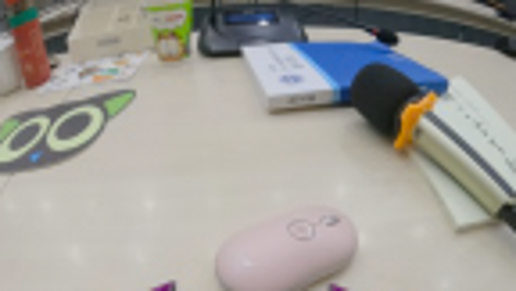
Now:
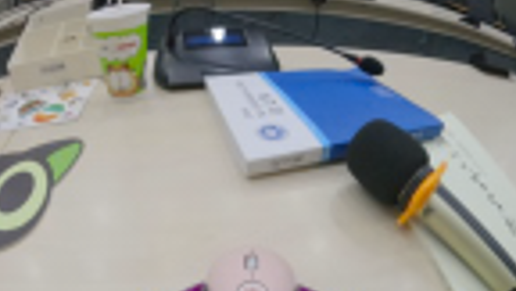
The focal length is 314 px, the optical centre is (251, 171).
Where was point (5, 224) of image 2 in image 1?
[63, 146]
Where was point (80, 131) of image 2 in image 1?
[133, 84]
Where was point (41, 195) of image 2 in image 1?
[96, 127]
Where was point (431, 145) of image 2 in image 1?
[438, 100]
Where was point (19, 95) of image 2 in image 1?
[77, 64]
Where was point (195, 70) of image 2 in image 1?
[233, 40]
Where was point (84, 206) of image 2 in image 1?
[133, 131]
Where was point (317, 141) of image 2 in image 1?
[328, 85]
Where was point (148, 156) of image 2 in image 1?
[190, 99]
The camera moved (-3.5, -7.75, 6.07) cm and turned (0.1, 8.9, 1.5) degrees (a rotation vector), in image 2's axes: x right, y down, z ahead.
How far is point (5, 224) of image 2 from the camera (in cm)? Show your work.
In image 1: (63, 146)
Lens distortion: too large to triangulate
Estimated depth ≈ 24.1 cm
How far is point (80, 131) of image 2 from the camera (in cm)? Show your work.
In image 1: (133, 84)
Lens distortion: too large to triangulate
Estimated depth ≈ 37.0 cm
